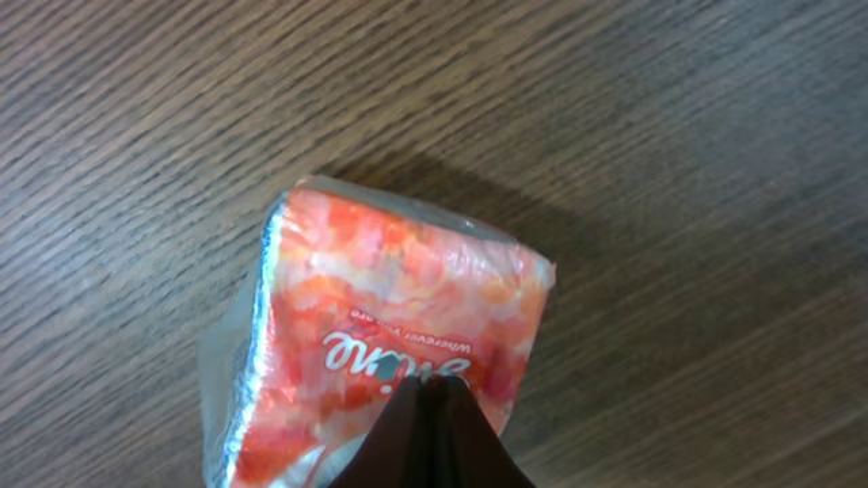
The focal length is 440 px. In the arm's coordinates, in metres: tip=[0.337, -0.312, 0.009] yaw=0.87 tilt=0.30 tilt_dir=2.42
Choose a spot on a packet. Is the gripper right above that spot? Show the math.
Packet: at (393, 292)
Spot straight below the gripper: (431, 365)
Gap right in the picture ≈ -0.007 m
Gap up in the picture ≈ 0.027 m
Picture right, in the arm's axes = (cos(yaw), sin(yaw)) = (cos(0.87), sin(0.87)) = (0.645, 0.764)
Picture up, in the arm's axes = (-sin(yaw), cos(yaw)) = (-0.764, 0.645)
Move = gap right * picture right + gap up * picture up = -0.007 * (0.645, 0.764) + 0.027 * (-0.764, 0.645) = (-0.025, 0.012) m
Target = tip + move = (0.337, -0.312) + (-0.025, 0.012) = (0.312, -0.300) m
Length of the move = sqrt((-0.025)^2 + 0.012^2) = 0.028 m
Lined up (within 0.02 m)? 0.028 >= 0.02, so no
